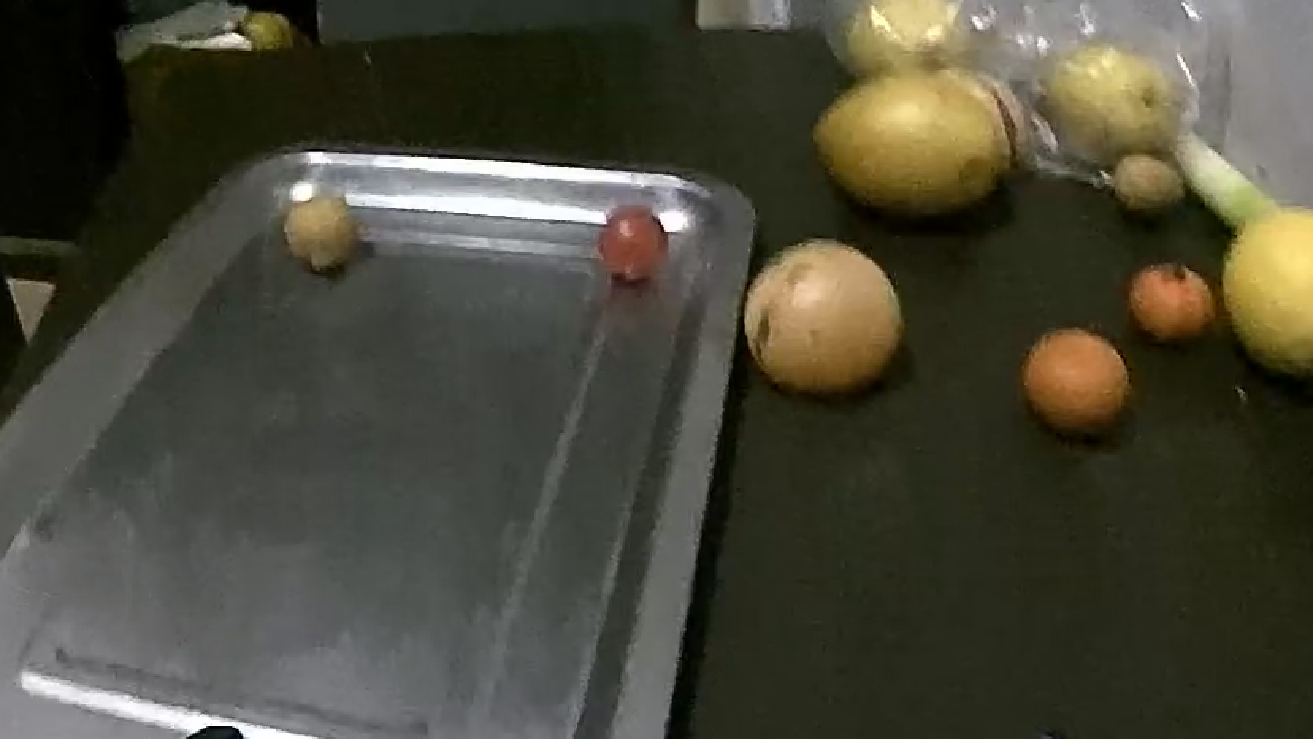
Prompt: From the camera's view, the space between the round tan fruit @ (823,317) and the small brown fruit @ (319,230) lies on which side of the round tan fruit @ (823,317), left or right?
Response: Left.

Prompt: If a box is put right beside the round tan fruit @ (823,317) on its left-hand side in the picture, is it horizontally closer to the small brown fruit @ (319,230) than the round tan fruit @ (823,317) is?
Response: Yes.

